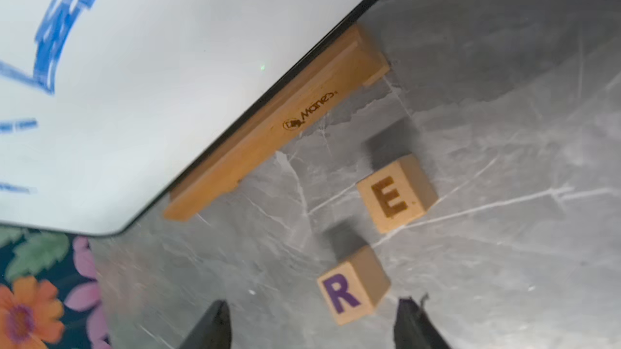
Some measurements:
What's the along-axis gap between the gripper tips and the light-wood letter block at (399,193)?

Something like 74 mm.

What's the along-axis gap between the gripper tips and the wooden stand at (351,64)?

Something like 92 mm.

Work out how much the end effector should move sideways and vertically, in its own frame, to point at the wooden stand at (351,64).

You'd move 24 mm right and 46 mm up.

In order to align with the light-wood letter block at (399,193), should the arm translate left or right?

The answer is right.

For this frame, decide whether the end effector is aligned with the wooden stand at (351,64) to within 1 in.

No.

